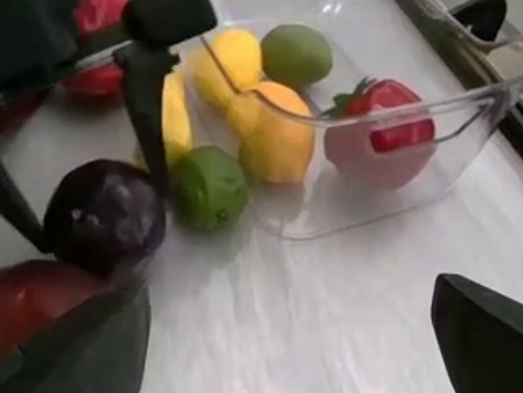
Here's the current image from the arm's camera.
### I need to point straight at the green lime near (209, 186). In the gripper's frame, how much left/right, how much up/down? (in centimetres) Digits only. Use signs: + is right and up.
[-2.9, -4.0]

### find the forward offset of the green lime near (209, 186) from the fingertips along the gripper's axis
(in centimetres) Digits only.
20.2

